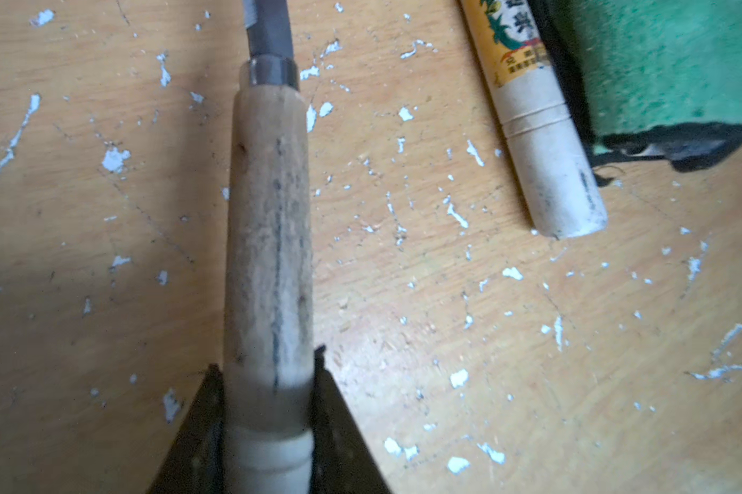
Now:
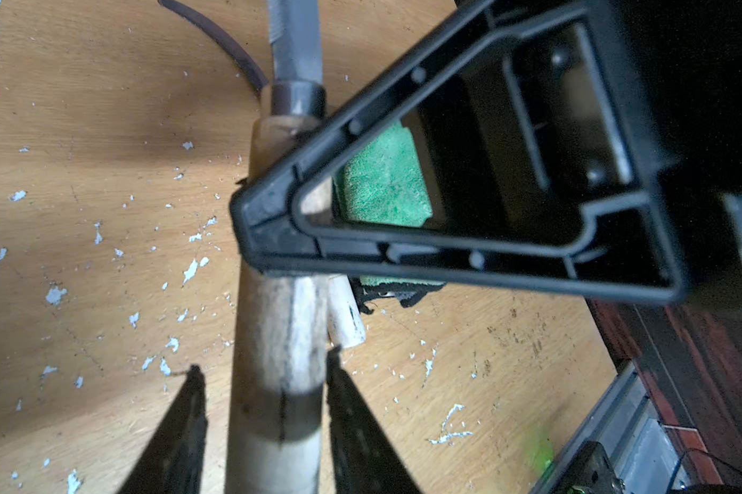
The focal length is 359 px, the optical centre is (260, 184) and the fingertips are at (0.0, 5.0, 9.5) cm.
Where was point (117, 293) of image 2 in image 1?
[202, 157]
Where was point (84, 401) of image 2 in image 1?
[172, 302]
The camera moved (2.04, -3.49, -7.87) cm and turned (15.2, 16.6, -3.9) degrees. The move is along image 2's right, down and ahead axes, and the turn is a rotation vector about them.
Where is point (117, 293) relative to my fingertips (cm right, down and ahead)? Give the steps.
Match in image 1: (202, 157)
Lens distortion: small, but non-square pixels can throw off triangulation
Depth by eye ≈ 19.7 cm
Right of the camera ≈ -7.9 cm
Down from the camera ≈ 5.6 cm
Offset = (right, down, depth) − fingertips = (-7.9, 5.6, 19.7) − (0.0, 5.0, 9.5) = (-7.9, 0.6, 10.2) cm
Between the fingers? no
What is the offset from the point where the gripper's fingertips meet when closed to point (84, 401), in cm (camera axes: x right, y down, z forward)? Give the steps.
Match in image 1: (172, 302)
Lens distortion: small
With the camera's turn undone = (172, 302) rotated by (-15.2, -16.6, 3.9) degrees = (10, 436)
Disparity in x = 10 − 84 = -74 px
Pixels from centre = 10 − 260 = -250 px
Depth = (focal length × move right − pixels from centre × move ahead) ÷ disparity = (359 × 2.04 − (-250) × (-7.87)) ÷ (-74) = (732.36 − 1967.5) ÷ (-74) = -1235.14 ÷ (-74) = 16.7 cm
Right of the camera ≈ -8.3 cm
Down from the camera ≈ 9.4 cm
Offset = (right, down, depth) − fingertips = (-8.3, 9.4, 16.7) − (0.0, 5.0, 9.5) = (-8.3, 4.4, 7.2) cm
Between the fingers? no
